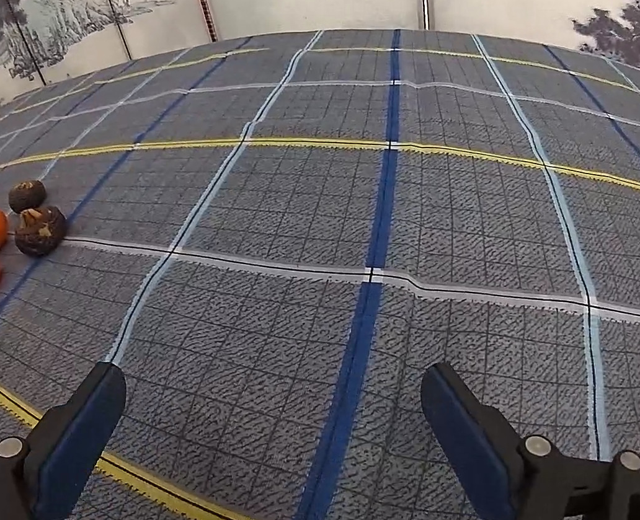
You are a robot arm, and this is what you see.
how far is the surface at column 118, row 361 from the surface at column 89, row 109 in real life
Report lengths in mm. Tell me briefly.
About 395 mm apart.
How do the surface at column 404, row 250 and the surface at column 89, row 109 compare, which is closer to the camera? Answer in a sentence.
The surface at column 404, row 250 is closer.
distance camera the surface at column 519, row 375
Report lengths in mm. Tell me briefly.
About 127 mm from the camera.
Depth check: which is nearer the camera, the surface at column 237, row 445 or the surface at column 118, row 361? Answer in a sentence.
It's the surface at column 237, row 445.
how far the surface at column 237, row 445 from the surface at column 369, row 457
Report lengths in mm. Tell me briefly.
Approximately 46 mm.
